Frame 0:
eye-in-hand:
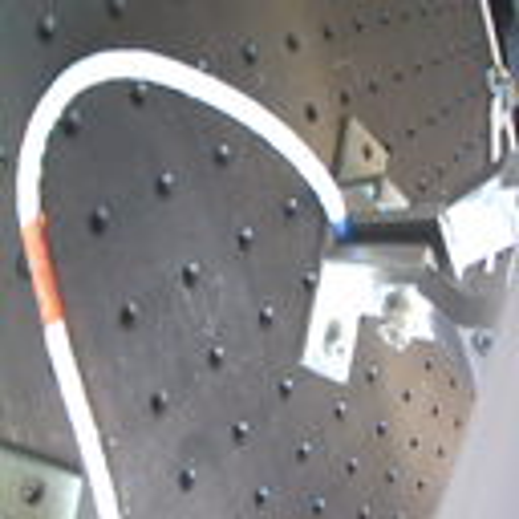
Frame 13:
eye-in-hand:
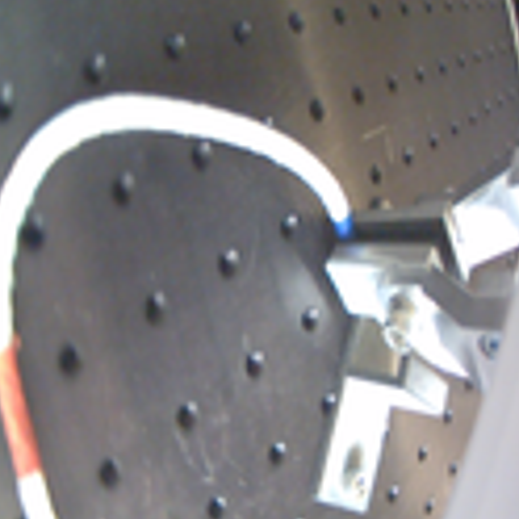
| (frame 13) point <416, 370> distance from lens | 13.8 cm |
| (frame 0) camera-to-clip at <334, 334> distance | 18.2 cm |
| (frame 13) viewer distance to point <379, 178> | 17.2 cm |
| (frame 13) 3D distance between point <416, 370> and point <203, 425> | 7.1 cm |
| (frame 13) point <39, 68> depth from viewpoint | 9.6 cm |
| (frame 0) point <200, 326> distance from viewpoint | 14.8 cm |
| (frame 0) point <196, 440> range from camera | 14.5 cm |
